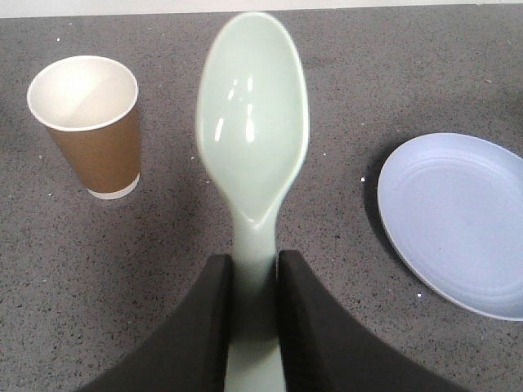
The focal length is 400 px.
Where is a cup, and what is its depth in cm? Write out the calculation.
Position in the image: (82, 97)
Edges: (58, 61), (139, 172)
Size in the image = √((139 - 58)² + (172 - 61)²) = 137 px
Real size ≈ 12.9 cm
Distance from the camera = focal length · real size / size in the image = 400 · 12.9 / 137 = 37.7 cm
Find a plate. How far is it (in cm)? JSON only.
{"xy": [451, 187], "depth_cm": 47.9}
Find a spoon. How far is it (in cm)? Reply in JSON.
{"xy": [251, 106], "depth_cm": 12.1}
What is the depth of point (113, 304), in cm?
37.4
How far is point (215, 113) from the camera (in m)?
0.121
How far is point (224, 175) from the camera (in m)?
0.120
